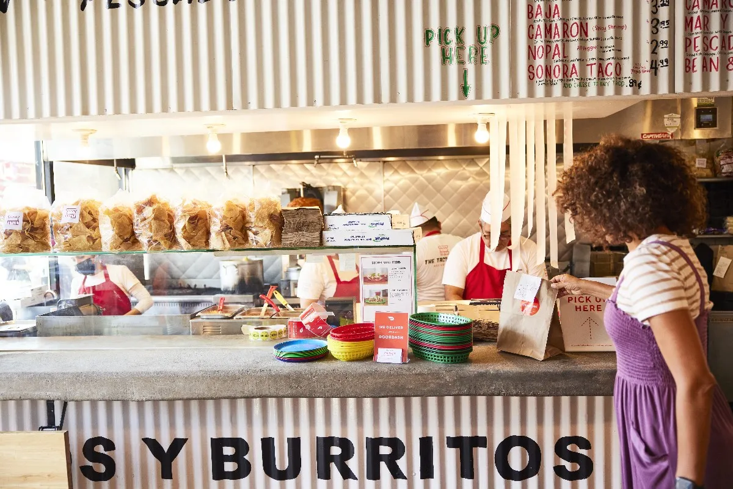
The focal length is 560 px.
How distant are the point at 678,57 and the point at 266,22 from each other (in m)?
1.78

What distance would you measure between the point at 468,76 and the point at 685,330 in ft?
4.46

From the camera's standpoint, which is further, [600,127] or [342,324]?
[600,127]

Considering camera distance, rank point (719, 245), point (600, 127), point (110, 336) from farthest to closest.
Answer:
1. point (719, 245)
2. point (600, 127)
3. point (110, 336)

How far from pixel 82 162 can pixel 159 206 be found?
2.83 m

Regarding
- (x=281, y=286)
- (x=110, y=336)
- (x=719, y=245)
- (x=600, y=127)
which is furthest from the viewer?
(x=281, y=286)

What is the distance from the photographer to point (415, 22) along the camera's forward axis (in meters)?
2.41

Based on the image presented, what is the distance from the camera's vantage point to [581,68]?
2377 mm

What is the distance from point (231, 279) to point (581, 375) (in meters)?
4.08

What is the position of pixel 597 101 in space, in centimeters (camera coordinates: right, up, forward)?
(102, 64, 248)

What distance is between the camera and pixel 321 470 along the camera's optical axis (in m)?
2.50

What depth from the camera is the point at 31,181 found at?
518cm

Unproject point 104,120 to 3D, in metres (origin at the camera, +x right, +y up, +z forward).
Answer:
(-1.26, 0.59, 2.68)

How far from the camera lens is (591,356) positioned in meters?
2.35

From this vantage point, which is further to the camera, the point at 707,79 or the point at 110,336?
the point at 110,336

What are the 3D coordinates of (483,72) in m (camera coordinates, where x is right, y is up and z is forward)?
(0.50, 0.74, 2.40)

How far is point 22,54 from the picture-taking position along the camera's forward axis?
258cm

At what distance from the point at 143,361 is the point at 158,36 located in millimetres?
1441

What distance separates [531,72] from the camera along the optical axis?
2387mm

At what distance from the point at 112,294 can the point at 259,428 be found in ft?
3.72

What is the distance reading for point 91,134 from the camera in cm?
310

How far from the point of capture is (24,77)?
2580 millimetres

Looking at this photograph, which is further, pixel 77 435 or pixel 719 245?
pixel 719 245
